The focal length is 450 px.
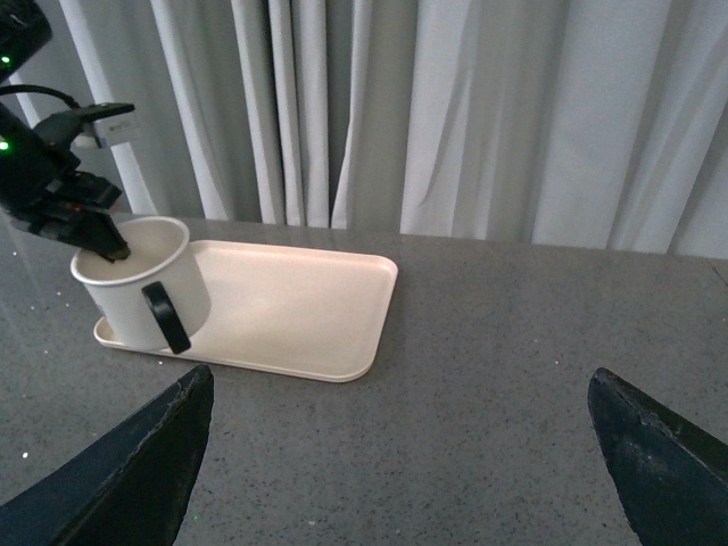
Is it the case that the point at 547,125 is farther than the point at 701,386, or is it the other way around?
the point at 547,125

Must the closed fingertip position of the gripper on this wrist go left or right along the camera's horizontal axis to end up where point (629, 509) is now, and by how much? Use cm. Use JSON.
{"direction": "right", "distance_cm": 4.3}

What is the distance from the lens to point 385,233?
0.686 meters

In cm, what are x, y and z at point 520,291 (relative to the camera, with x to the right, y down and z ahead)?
(19.0, 1.6, 55.2)

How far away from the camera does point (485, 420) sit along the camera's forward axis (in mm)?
389

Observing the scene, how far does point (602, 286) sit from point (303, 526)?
0.451 metres

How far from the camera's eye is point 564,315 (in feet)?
1.676

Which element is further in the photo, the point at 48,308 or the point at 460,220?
the point at 460,220

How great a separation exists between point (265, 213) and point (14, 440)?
1.442 feet

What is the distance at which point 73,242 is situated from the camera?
14.01 inches

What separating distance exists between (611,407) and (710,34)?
0.544 m

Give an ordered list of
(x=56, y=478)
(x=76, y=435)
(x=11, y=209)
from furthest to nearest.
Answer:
(x=76, y=435) > (x=11, y=209) > (x=56, y=478)

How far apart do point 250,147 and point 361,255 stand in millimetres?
246

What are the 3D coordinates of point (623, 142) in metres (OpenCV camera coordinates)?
(0.307, -0.161, 0.532)

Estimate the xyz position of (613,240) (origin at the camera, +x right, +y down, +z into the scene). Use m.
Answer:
(0.345, -0.052, 0.622)

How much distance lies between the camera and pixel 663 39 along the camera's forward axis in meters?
0.472

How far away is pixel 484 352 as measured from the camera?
1.512 feet

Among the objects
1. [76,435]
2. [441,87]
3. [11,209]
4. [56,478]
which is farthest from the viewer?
[441,87]

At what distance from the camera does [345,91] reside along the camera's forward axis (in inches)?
23.03

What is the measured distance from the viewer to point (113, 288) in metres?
0.356

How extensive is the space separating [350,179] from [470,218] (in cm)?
18.0

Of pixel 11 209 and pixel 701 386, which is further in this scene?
pixel 701 386

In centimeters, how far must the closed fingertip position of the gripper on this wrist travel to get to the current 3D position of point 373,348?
36.1

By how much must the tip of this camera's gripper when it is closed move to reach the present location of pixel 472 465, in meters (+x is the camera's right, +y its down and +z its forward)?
(0.077, 0.124, 0.252)

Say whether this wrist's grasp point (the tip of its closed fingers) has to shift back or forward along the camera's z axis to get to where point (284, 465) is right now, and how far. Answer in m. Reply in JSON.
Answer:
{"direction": "forward", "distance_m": 0.254}

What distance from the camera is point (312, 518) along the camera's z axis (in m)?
0.319

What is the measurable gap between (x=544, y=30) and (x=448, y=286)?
316 mm
